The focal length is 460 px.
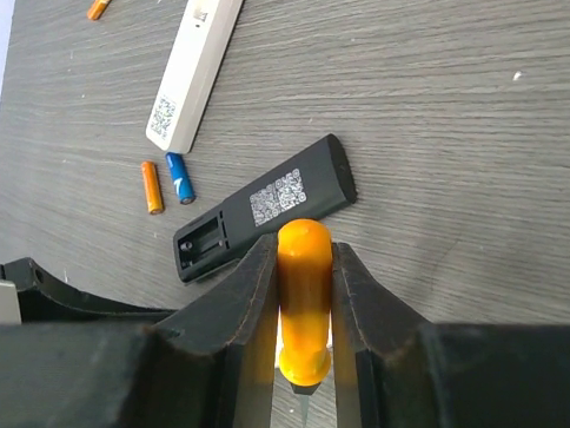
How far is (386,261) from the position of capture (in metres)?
0.22

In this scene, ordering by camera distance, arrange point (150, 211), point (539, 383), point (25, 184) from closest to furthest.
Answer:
point (539, 383) → point (150, 211) → point (25, 184)

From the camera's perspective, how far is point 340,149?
9.40 inches

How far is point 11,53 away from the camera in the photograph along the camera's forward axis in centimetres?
66.6

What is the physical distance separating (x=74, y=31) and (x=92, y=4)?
44mm

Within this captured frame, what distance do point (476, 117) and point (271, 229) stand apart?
4.77 inches

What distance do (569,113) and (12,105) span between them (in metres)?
0.69

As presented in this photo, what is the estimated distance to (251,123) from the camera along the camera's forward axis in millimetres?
296

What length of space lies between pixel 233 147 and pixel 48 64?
1.237 feet

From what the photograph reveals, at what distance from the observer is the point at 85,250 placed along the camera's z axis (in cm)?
45.0

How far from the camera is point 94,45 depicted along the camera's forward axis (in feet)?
1.54

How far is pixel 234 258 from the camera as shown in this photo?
0.29 m

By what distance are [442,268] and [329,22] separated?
0.15 metres

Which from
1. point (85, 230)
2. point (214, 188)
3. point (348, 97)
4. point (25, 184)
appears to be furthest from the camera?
point (25, 184)

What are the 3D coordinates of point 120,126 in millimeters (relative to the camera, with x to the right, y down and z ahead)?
(-147, -79, 420)

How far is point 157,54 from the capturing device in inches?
15.13

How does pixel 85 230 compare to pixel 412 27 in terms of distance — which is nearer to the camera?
pixel 412 27

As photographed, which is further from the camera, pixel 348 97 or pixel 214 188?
pixel 214 188

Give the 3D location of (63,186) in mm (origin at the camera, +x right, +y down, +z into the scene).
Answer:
(-234, -29, 500)

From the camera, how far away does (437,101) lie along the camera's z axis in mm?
207

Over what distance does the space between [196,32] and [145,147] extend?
4.55 inches

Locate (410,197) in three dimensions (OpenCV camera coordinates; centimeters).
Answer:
(5.9, -0.8, 21.4)

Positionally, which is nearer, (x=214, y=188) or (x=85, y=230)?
(x=214, y=188)
